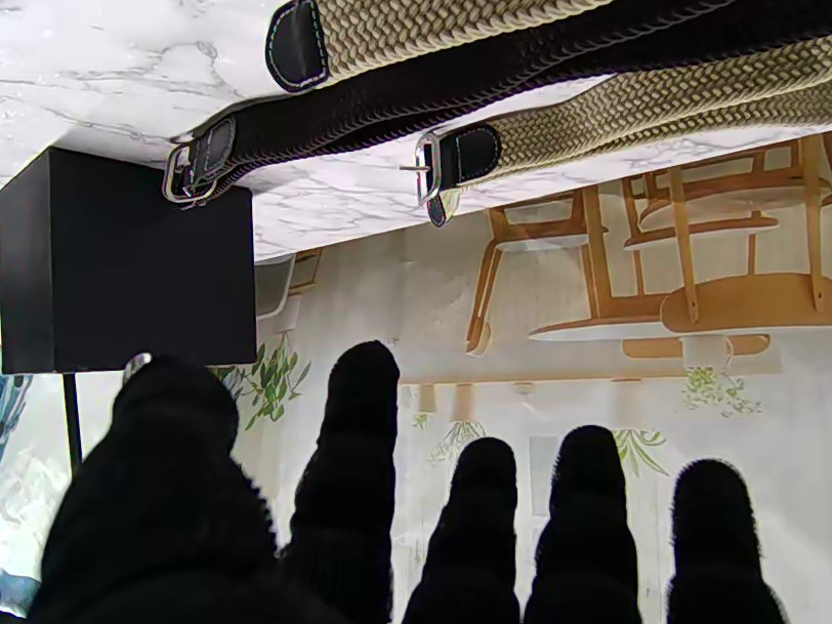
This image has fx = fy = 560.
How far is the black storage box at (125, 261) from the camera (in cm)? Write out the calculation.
True size ≈ 13.5 cm
Opposite edges: (122, 162), (129, 358)
Apparent size = sqrt((129 - 122)^2 + (358 - 162)^2) = 196 px
Distance from the camera = focal length * true size / apparent size = 560 * 13.5 / 196 = 38.6 cm
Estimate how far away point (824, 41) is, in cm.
23.6
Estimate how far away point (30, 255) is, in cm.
38.0
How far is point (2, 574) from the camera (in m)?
1.984
